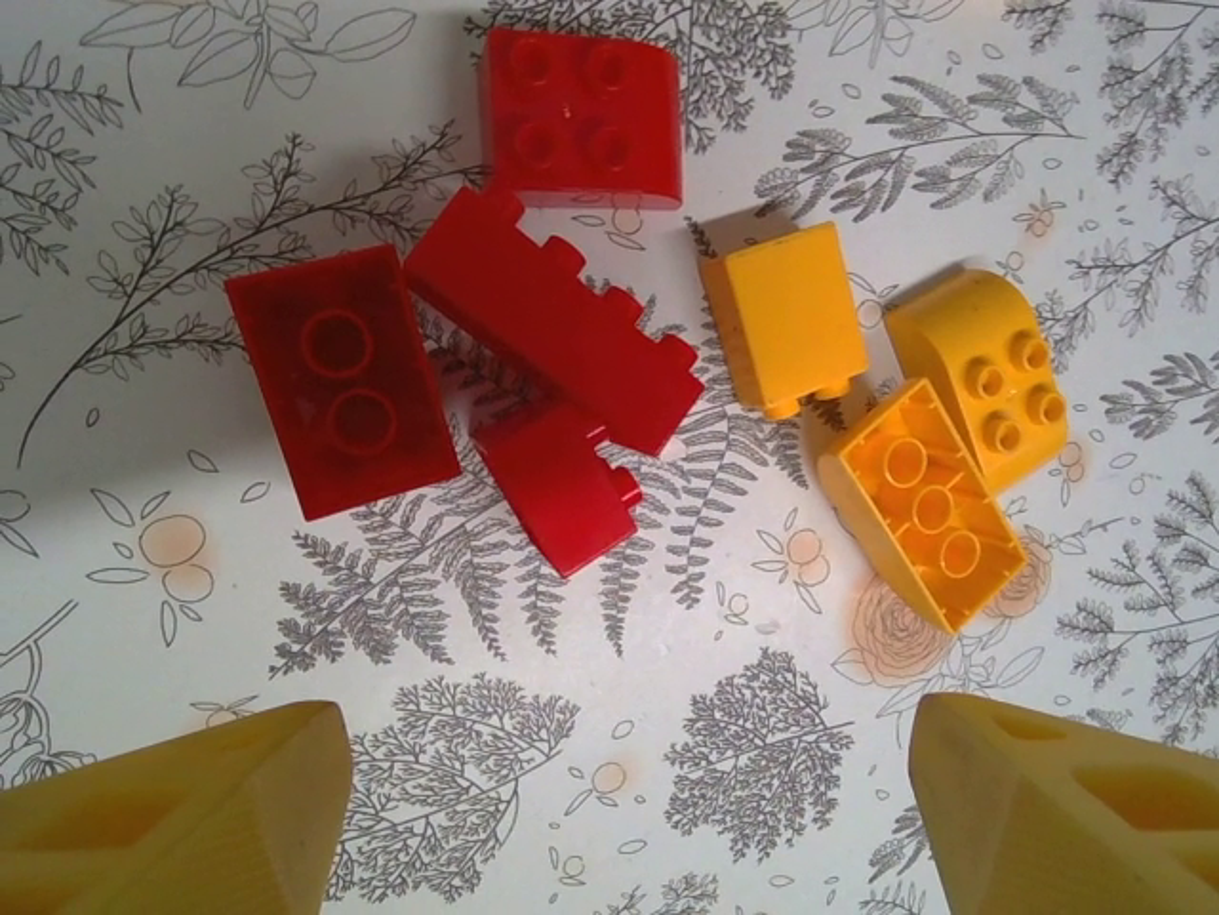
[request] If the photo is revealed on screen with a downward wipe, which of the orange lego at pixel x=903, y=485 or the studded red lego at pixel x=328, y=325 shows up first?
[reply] the studded red lego
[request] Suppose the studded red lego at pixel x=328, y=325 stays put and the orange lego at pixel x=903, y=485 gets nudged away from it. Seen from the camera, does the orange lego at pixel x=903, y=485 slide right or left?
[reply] right
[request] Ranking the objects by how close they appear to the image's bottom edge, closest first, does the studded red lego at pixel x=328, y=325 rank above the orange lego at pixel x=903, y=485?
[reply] no
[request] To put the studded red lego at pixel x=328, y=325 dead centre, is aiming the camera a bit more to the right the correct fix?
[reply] no
